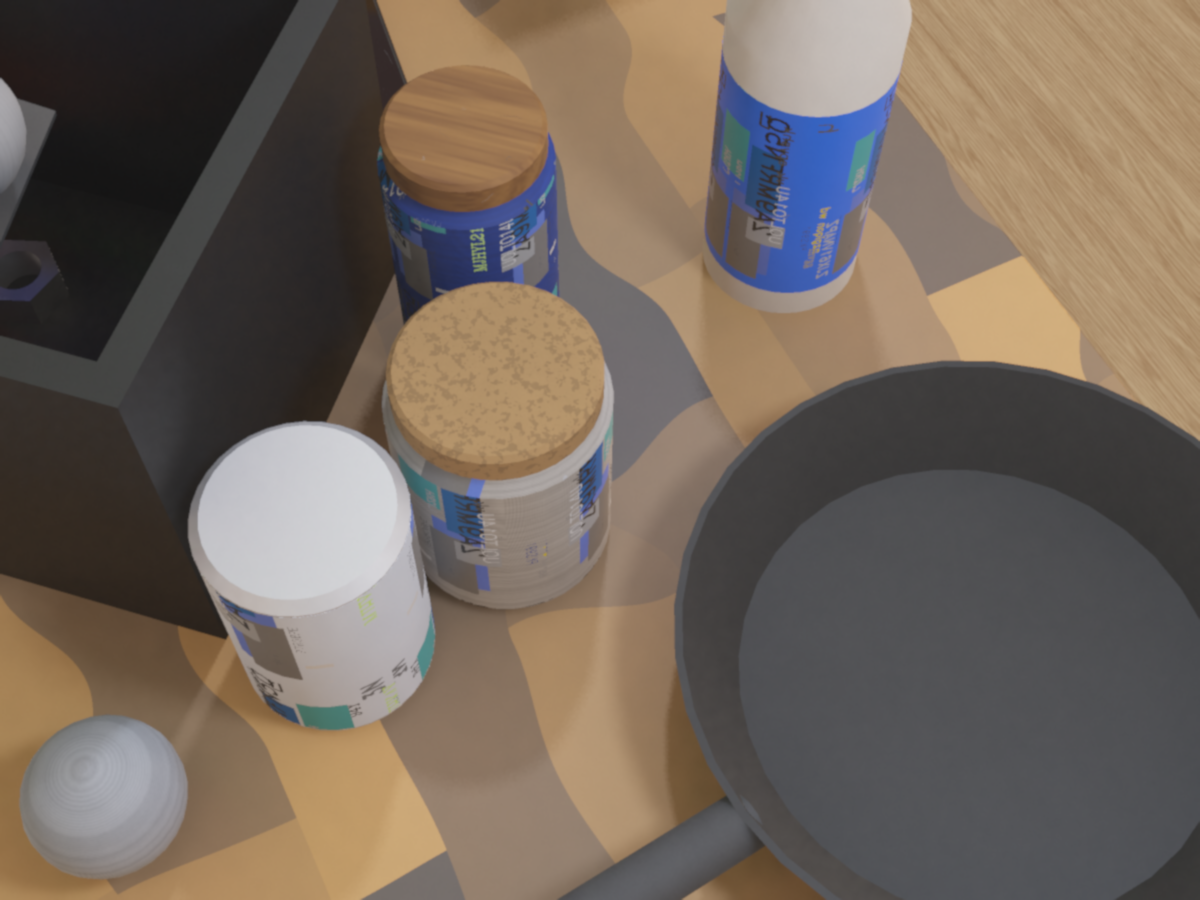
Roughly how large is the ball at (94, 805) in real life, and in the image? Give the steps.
True size ≈ 5.5 cm
Edges: (43, 857), (163, 737)
Size in the image = √((163 - 43)² + (857 - 737)²) = 170 px
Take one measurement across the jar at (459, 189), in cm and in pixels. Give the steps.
True size ≈ 6.5 cm
Edges: (383, 202), (555, 173)
Size in the image = √((555 - 383)² + (202 - 173)²) = 174 px
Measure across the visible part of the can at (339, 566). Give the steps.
True size ≈ 7.2 cm
Edges: (222, 620), (415, 531)
Size in the image = √((415 - 222)² + (620 - 531)²) = 213 px
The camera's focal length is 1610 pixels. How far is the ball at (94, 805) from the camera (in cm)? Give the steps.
Distance from the camera = focal length · true size / size in the image = 1610 · 5.5 / 170 = 52.1 cm
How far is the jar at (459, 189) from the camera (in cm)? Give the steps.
Distance from the camera = focal length · true size / size in the image = 1610 · 6.5 / 174 = 60.1 cm
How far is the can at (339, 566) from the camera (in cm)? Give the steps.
Distance from the camera = focal length · true size / size in the image = 1610 · 7.2 / 213 = 54.4 cm
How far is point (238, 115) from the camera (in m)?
0.545
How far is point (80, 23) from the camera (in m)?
0.640
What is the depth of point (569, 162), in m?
0.757
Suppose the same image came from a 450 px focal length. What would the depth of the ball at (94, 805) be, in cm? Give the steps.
Distance from the camera = focal length · true size / size in the image = 450 · 5.5 / 170 = 14.6 cm
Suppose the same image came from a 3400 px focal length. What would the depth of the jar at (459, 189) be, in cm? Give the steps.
Distance from the camera = focal length · true size / size in the image = 3400 · 6.5 / 174 = 127.0 cm
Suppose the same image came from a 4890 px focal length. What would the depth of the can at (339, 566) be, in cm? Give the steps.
Distance from the camera = focal length · true size / size in the image = 4890 · 7.2 / 213 = 165.3 cm
